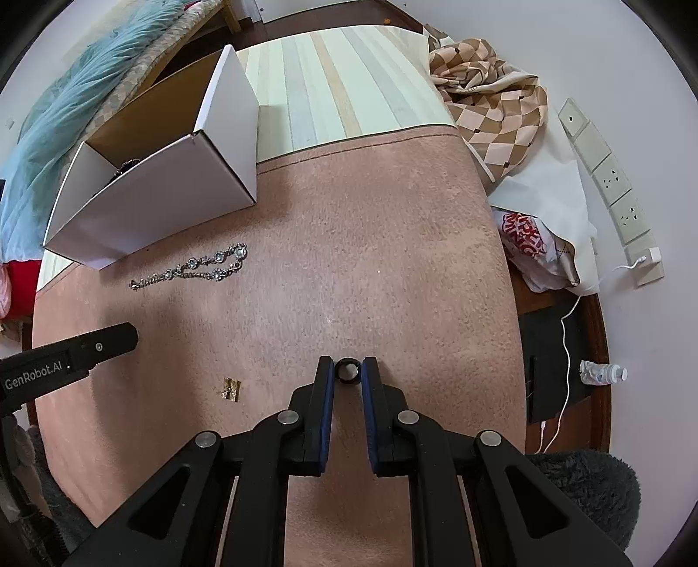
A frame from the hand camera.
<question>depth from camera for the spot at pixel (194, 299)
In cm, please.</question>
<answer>about 14.7 centimetres</answer>
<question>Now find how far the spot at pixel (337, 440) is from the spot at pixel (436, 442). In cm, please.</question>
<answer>about 7.3 centimetres</answer>
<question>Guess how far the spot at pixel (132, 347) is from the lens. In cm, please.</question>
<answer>about 14.2 centimetres</answer>
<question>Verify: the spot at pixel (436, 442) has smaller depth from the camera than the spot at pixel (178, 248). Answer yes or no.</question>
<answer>yes</answer>
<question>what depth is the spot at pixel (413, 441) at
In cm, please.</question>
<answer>about 6.6 centimetres</answer>
